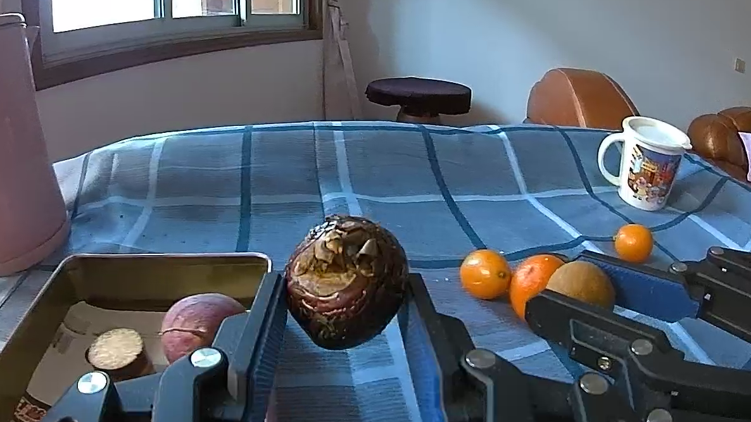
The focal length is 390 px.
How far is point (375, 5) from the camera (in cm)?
248.9
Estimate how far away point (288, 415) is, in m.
0.175
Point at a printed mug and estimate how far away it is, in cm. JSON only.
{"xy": [644, 161], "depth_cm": 35.9}
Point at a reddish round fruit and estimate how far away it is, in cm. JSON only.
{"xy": [198, 316], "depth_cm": 17.6}
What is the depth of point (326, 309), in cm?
10.2
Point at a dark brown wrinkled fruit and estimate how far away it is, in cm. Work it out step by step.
Location: (346, 281)
Edges: (304, 331), (387, 230)
Apparent size = sqrt((387 - 304)**2 + (331 - 230)**2) = 131 px
Actual size ~ 3.8 cm
Depth = focal length * actual size / apparent size = 390 * 3.8 / 131 = 11.3 cm
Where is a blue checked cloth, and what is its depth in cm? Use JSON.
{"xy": [366, 178], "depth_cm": 41.3}
